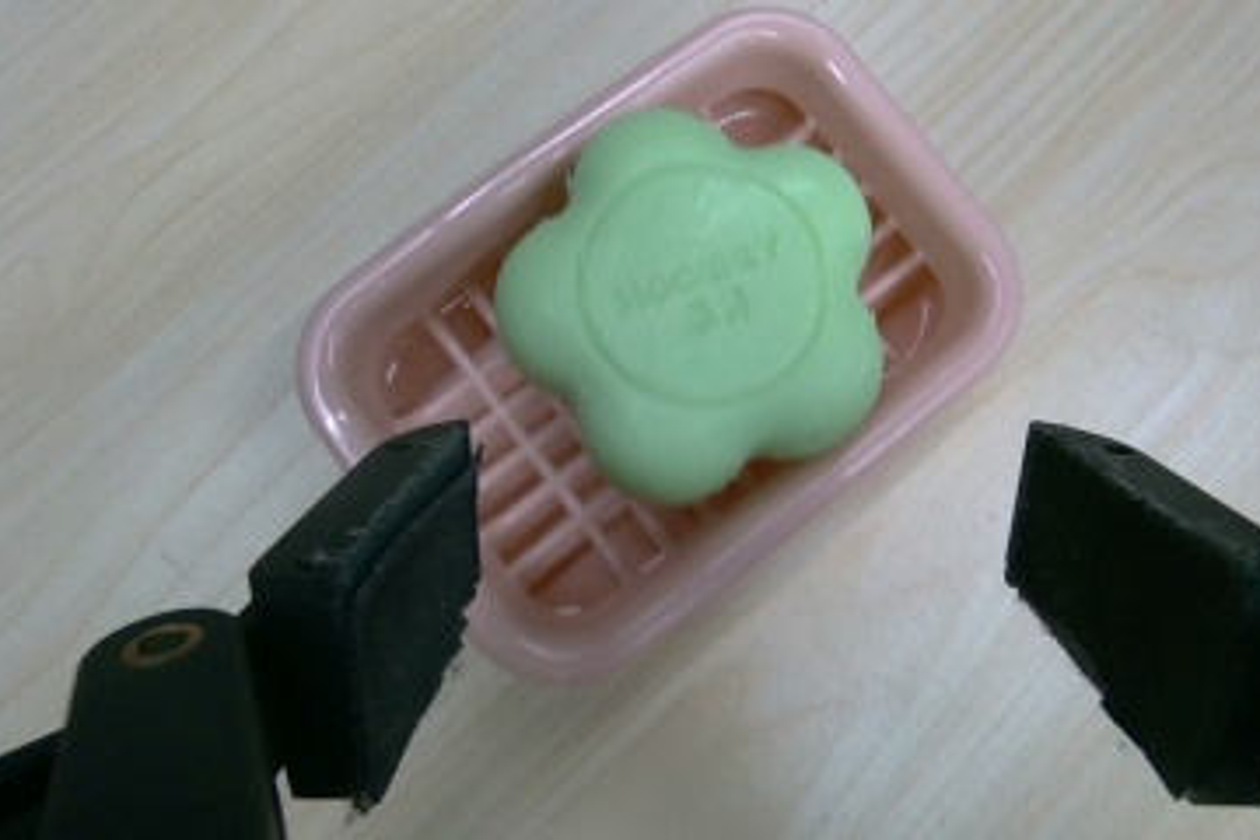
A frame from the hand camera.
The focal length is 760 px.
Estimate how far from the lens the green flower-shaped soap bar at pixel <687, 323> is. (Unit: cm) 11.7
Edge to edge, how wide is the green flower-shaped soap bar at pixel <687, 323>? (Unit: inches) 2.4
